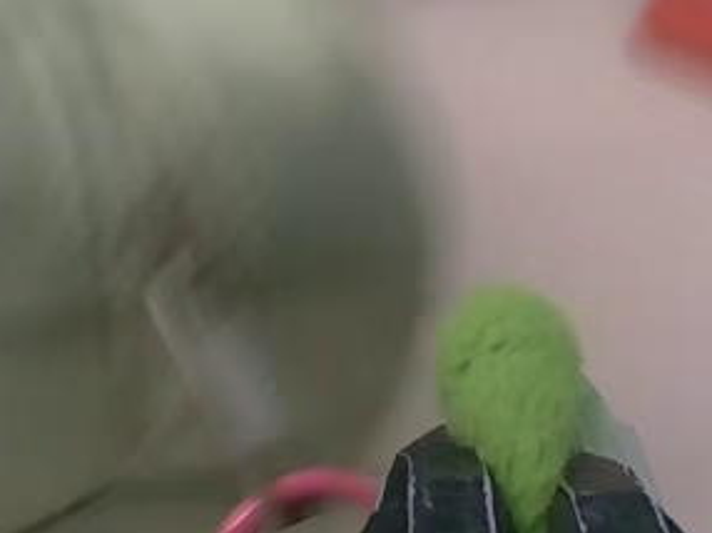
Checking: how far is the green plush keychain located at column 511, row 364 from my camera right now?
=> 8.6cm
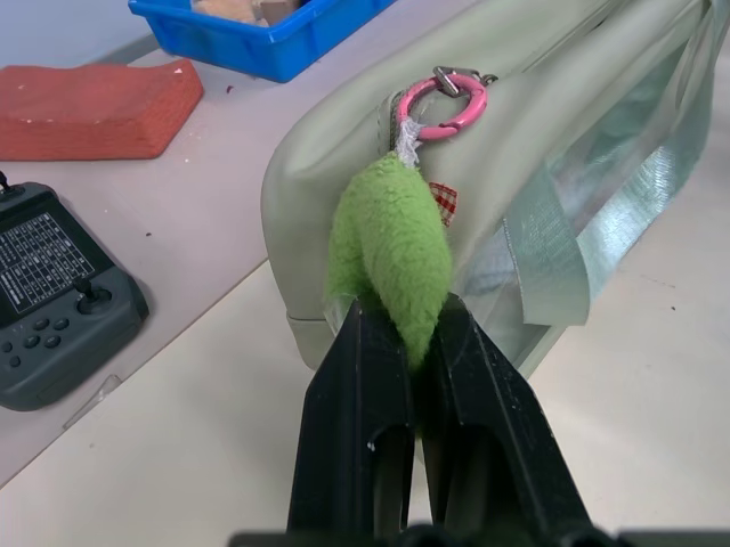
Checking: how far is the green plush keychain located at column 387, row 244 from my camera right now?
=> 7.4cm
